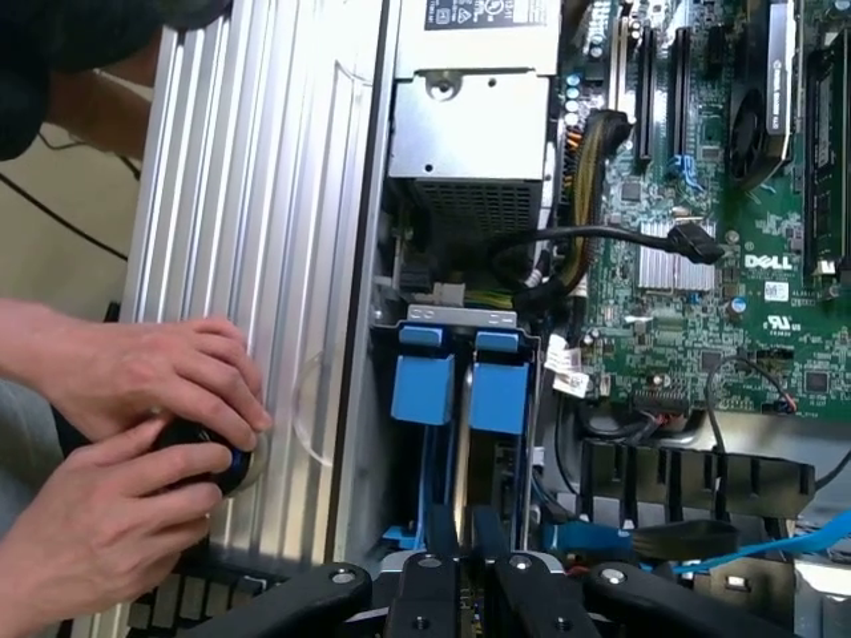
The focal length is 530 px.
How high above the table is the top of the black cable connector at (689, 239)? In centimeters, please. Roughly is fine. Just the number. 10
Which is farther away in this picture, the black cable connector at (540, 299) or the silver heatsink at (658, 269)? silver heatsink
